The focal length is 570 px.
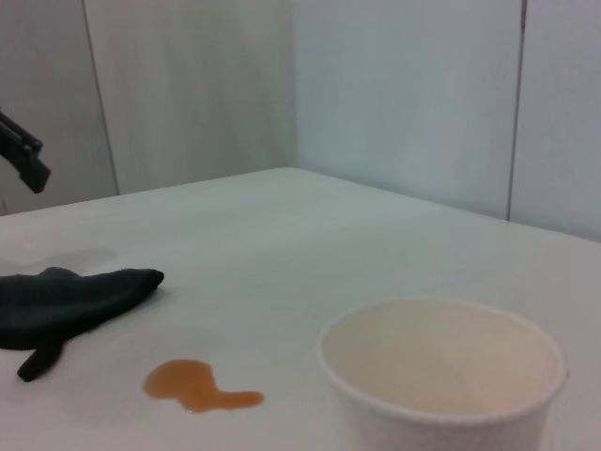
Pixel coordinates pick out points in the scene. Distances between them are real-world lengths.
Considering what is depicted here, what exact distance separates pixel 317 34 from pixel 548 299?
0.497m

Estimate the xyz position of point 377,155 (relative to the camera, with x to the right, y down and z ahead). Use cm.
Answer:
(8.6, -8.9, 70.2)

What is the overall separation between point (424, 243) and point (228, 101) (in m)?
0.630

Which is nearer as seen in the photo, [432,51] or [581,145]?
[581,145]

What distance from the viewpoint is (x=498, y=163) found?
55.7cm

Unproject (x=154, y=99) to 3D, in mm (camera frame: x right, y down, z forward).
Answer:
(-336, -283, 1260)

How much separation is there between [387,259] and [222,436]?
0.796ft

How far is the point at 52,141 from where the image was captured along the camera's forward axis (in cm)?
134.0

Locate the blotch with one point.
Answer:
(195, 385)

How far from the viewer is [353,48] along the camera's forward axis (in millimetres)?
704

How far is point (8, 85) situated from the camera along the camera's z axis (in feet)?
4.176

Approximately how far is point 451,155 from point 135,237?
341 millimetres

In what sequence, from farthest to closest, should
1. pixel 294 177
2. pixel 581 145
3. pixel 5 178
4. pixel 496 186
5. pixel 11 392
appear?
pixel 5 178
pixel 294 177
pixel 496 186
pixel 581 145
pixel 11 392

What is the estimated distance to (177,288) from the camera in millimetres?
463

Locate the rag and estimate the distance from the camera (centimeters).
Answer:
[66,303], 40.6 centimeters

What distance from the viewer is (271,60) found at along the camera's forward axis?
911 millimetres

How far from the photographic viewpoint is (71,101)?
1.345 meters

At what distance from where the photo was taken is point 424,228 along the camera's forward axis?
0.556 meters

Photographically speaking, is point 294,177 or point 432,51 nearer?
point 432,51
